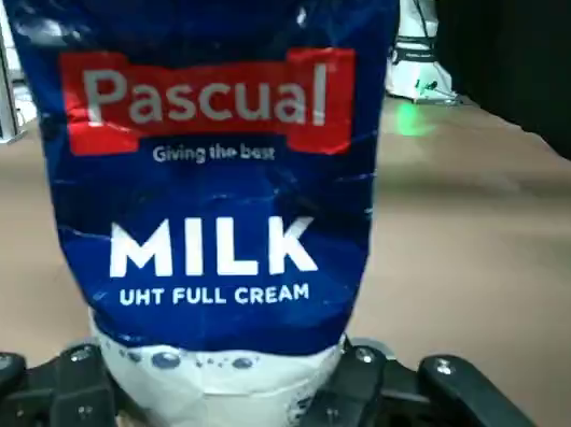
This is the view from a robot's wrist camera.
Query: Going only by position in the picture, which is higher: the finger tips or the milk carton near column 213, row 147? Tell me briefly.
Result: The milk carton near column 213, row 147 is higher in the picture.
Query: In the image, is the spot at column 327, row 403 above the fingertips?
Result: No.
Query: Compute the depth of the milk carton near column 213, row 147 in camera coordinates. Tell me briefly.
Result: About 7.4 cm from the camera.
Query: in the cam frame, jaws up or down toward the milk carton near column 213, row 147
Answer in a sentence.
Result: Move up in the image.
